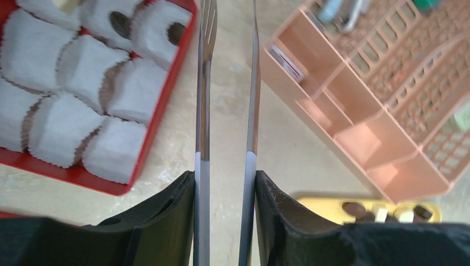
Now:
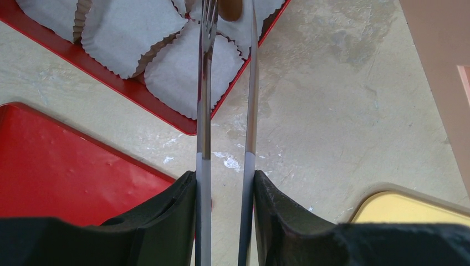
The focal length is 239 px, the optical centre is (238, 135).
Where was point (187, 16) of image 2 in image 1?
[105, 113]
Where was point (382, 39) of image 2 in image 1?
[249, 93]
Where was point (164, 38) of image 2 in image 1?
[91, 133]
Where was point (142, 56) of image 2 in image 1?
[76, 149]
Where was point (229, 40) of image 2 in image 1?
[138, 123]
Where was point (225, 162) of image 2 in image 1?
hidden
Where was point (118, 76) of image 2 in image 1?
[61, 167]
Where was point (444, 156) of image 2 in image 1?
[330, 159]
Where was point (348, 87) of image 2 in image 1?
[239, 130]
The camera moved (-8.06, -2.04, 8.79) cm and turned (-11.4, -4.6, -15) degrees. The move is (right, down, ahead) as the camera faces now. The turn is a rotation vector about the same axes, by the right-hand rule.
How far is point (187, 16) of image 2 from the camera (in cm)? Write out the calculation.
In image 1: (105, 113)
Lens distortion: small
Corrected for the turn = (105, 113) rotated by (11.4, 4.6, 15) degrees = (139, 34)
Parallax in x = 139 - 187 = -48 px
Pixels from centre = 139 - 238 = -99 px
Depth = (focal length × move right - pixels from centre × move ahead) / parallax = (239 × (-8.06) - (-99) × 8.79) / (-48) = (-1926.34 - (-870.21)) / (-48) = -1056.13 / (-48) = 22.0 cm
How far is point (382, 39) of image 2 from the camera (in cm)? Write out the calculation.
In image 1: (249, 93)
Lens distortion: small
Corrected for the turn = (249, 93) rotated by (11.4, 4.6, 15) degrees = (287, 49)
Parallax in x = 287 - 382 = -95 px
Pixels from centre = 287 - 238 = 49 px
Depth = (focal length × move right - pixels from centre × move ahead) / parallax = (239 × (-8.06) - 49 × 8.79) / (-95) = (-1926.34 - 430.71) / (-95) = -2357.05 / (-95) = 24.8 cm
